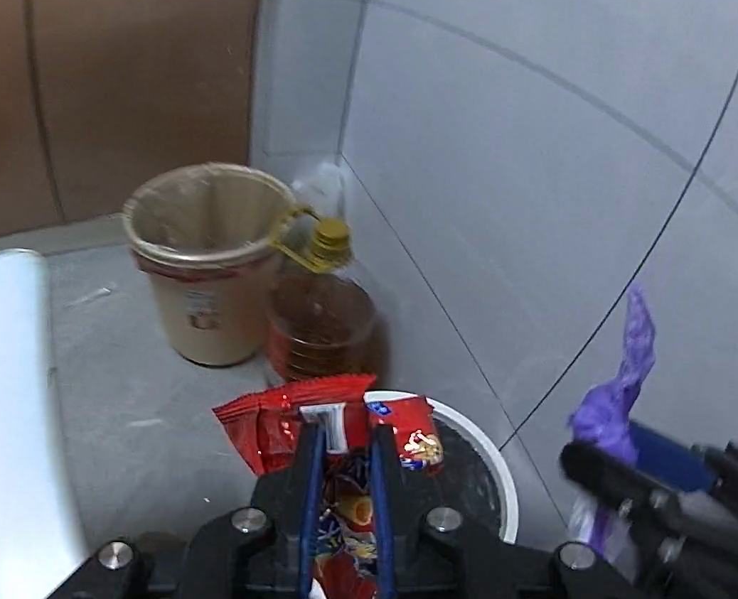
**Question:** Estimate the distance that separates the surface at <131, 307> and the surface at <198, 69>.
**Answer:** approx 502 mm

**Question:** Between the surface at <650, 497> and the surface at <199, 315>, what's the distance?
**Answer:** ~631 mm

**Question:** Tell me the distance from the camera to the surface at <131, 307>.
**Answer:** Depth: 808 mm.

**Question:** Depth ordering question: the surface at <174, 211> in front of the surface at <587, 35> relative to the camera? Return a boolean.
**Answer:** false

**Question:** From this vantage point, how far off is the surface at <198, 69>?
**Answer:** Its depth is about 730 mm.

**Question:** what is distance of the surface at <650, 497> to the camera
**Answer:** Looks like 115 mm.

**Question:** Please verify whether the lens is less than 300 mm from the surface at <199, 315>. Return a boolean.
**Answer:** false

